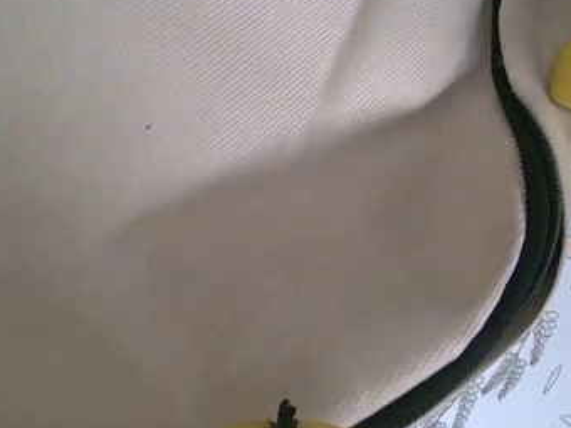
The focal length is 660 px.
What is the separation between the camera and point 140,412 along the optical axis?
0.131 meters

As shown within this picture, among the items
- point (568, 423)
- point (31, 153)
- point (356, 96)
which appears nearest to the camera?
point (31, 153)

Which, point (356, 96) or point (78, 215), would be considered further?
point (356, 96)

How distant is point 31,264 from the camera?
131mm

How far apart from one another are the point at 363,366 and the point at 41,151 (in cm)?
8.1

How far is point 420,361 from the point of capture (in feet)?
0.453

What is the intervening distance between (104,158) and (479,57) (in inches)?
4.10

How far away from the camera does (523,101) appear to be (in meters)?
0.164

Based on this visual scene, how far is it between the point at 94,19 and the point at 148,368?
0.078 meters

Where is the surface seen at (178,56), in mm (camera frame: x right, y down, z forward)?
(-25, -36, 150)

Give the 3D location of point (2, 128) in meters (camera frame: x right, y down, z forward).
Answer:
(-0.057, -0.017, 0.131)

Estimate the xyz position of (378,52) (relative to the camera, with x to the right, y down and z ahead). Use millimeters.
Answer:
(24, -41, 167)

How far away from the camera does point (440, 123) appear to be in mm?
168

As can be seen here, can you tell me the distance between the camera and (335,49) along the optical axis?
0.164 meters

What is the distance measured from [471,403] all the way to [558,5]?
119mm

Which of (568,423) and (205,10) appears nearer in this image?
(205,10)

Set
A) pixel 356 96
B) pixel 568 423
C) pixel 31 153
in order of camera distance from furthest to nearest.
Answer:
1. pixel 568 423
2. pixel 356 96
3. pixel 31 153

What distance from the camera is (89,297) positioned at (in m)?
0.134

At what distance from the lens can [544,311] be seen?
0.211 meters

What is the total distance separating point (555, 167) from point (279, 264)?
7.0 cm

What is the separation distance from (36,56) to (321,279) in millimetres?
80

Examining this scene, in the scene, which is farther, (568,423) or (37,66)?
(568,423)

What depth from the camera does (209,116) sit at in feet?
0.497
